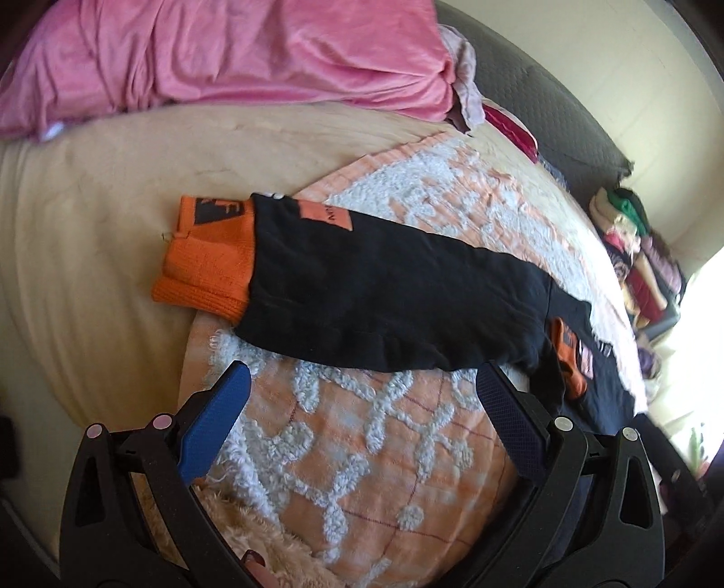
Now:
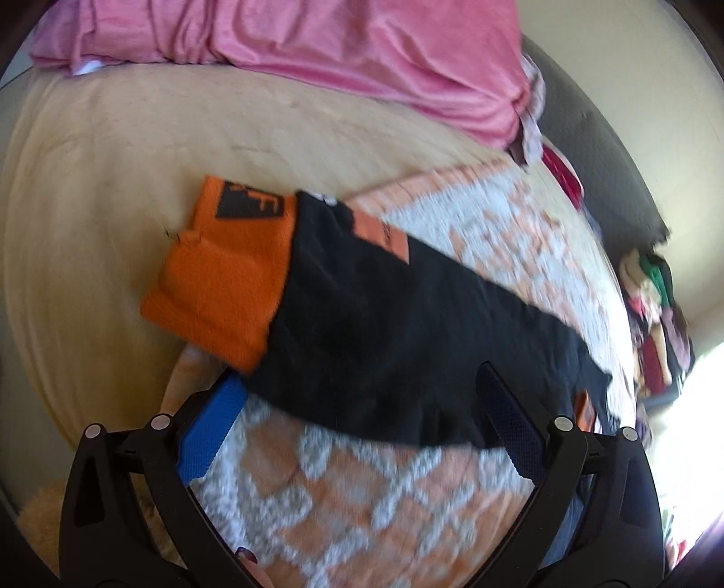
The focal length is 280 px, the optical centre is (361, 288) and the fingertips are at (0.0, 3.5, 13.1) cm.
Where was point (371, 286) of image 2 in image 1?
[321, 252]
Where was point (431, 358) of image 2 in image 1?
[383, 299]
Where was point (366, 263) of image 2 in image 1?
[315, 235]
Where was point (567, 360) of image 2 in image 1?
[531, 292]
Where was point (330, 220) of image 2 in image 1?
[281, 210]
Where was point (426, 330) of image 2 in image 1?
[375, 278]
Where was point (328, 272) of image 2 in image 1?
[286, 245]
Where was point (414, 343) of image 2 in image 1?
[366, 289]
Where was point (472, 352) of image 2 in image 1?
[422, 291]
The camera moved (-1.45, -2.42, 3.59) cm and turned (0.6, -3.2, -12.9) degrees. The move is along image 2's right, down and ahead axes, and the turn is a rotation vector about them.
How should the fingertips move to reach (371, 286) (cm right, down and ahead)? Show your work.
Same point in image 1: (321, 252)
Lens distortion: small
With the camera's turn undone = (321, 252) rotated by (-0.6, 3.2, 12.9) degrees = (345, 249)
Parallax in y = 249 − 286 = -37 px
Pixels from centre = 249 − 288 = -39 px
Depth = (focal length × move down − pixels from centre × move ahead) / parallax = (280 × (-2.42) − (-39) × 3.59) / (-37) = (-677.6 − (-140.01)) / (-37) = -537.59 / (-37) = 14.5 cm
Right of the camera = (x − centre x) × depth / focal length = (371 − 361) × 14.5 / 280 = 0.5 cm
Down from the camera = (y − centre y) × depth / focal length = (286 − 288) × 14.5 / 280 = -0.1 cm
From the fingertips = (right, down, depth) − fingertips = (0.5, -0.1, 14.5) − (0.0, 3.5, 13.1) = (0.5, -3.6, 1.4) cm
Between the fingers? no
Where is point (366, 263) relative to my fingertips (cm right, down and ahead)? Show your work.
Same point in image 1: (315, 235)
Lens distortion: small
With the camera's turn undone = (315, 235) rotated by (-0.6, 3.2, 12.9) degrees = (343, 231)
Parallax in y = 231 − 263 = -32 px
Pixels from centre = 231 − 288 = -57 px
Depth = (focal length × move down − pixels from centre × move ahead) / parallax = (280 × (-2.42) − (-57) × 3.59) / (-32) = (-677.6 − (-204.63)) / (-32) = -472.97 / (-32) = 14.8 cm
Right of the camera = (x − centre x) × depth / focal length = (366 − 361) × 14.8 / 280 = 0.3 cm
Down from the camera = (y − centre y) × depth / focal length = (263 − 288) × 14.8 / 280 = -1.3 cm
From the fingertips = (right, down, depth) − fingertips = (0.3, -1.3, 14.8) − (0.0, 3.5, 13.1) = (0.3, -4.8, 1.7) cm
Between the fingers? no
